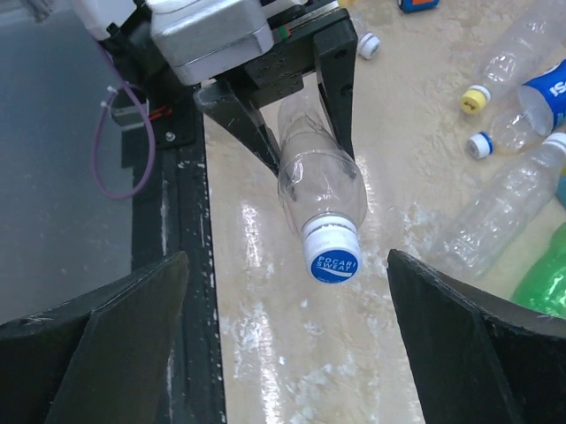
fingertip-to-green bottle at (541,291) lateral offset (cm; use signs: + is left) = -25.1
fingertip-to-white bottle cap at (368,44) distance (cm) = 45.0
the blue-labelled bottle at (323,198) lateral offset from the gripper axis (cm; positive means left) = -2.0
the green bottle at (541,291) camera range (cm) = 34.1
